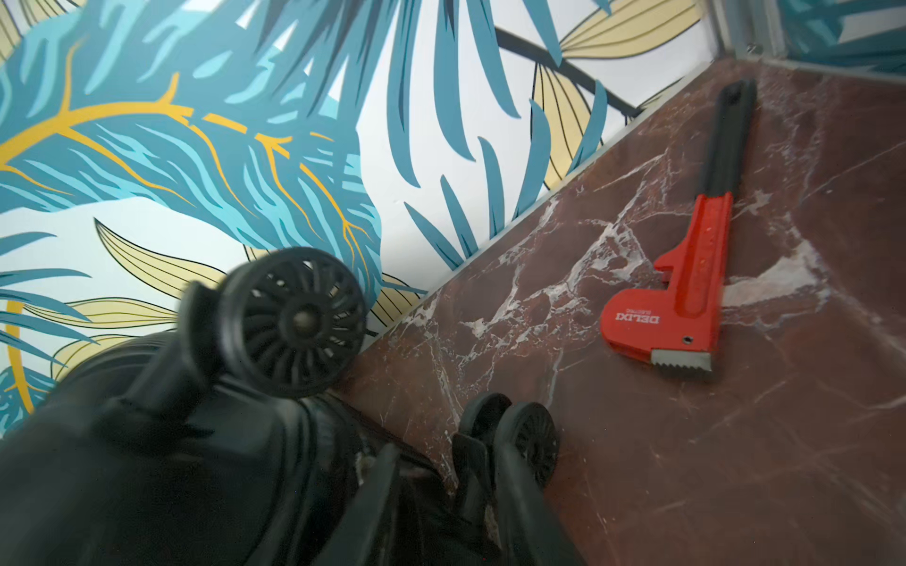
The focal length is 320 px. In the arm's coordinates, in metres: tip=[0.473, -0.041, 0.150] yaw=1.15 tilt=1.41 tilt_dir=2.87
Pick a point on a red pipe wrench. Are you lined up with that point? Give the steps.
Red pipe wrench: pixel (658, 327)
Where the gripper would land if lowered vertically: (626, 557)
Error right in the image ≈ 0.067 m
Error up in the image ≈ 0.086 m
Image right, in the arm's axes = (cos(yaw), sin(yaw)) = (cos(1.15), sin(1.15)) = (0.408, 0.913)
Image up, in the arm's axes = (-sin(yaw), cos(yaw)) = (-0.913, 0.408)
Move = error right · image right + error up · image up = 0.067 · (0.408, 0.913) + 0.086 · (-0.913, 0.408) = (-0.051, 0.096) m
Target = tip + move = (0.473, -0.041) + (-0.051, 0.096) = (0.422, 0.055) m
Length of the move = √((-0.051)² + 0.096²) = 0.109 m
Lined up (within 0.02 m)? 0.109 ≥ 0.02, so no
